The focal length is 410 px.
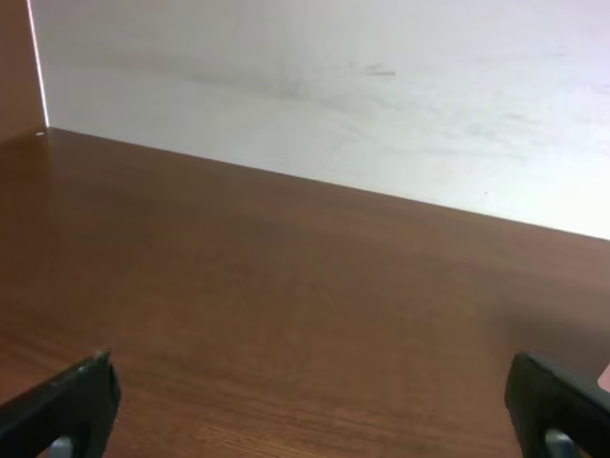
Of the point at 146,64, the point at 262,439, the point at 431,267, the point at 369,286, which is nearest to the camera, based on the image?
the point at 262,439

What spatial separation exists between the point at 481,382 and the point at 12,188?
0.554m

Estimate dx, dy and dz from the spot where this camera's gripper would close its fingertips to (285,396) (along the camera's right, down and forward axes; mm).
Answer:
(-15, 85, 198)

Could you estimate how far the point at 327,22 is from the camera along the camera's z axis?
0.540 metres

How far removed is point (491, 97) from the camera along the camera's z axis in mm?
534

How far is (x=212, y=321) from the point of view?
1.149 ft

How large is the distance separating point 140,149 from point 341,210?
1.120ft

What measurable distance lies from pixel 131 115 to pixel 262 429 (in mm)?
559

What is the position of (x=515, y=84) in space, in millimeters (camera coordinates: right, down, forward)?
(270, -186, 521)

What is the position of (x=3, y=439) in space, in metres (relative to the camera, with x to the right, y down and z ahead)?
(-0.046, 0.032, 0.063)

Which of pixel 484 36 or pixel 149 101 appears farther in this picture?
pixel 149 101

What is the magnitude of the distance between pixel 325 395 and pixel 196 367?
9.7 cm

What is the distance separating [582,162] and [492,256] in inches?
7.64

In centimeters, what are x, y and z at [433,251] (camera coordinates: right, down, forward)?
(15.6, 2.7, 49.4)

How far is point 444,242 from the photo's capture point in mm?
516

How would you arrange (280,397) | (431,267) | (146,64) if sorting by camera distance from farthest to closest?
(146,64), (431,267), (280,397)

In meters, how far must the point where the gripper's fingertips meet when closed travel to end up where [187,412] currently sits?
0.213

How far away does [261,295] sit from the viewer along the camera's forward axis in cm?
38.6

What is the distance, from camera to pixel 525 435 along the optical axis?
8.7 cm

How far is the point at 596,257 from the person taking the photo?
532 mm

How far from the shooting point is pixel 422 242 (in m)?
0.510

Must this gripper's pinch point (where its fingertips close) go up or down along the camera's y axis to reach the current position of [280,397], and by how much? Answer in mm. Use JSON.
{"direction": "down", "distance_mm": 85}

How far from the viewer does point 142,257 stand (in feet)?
1.365

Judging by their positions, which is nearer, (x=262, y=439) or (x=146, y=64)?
(x=262, y=439)

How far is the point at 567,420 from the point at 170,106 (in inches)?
26.00

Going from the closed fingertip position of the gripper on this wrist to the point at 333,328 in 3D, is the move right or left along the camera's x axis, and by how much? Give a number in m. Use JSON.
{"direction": "right", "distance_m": 0.023}

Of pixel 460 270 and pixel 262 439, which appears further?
pixel 460 270
